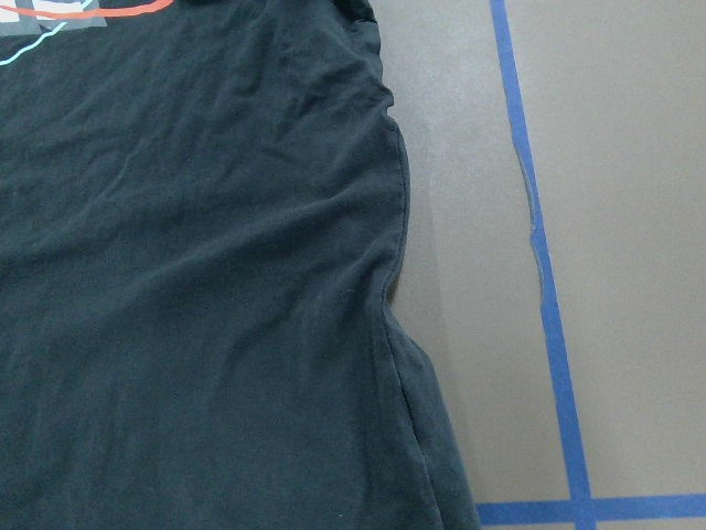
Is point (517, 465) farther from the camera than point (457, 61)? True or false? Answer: false
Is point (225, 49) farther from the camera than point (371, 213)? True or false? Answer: true
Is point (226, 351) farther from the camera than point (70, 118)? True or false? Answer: false
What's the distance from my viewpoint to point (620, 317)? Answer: 27.3 cm
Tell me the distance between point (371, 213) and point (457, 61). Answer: 12.8 cm
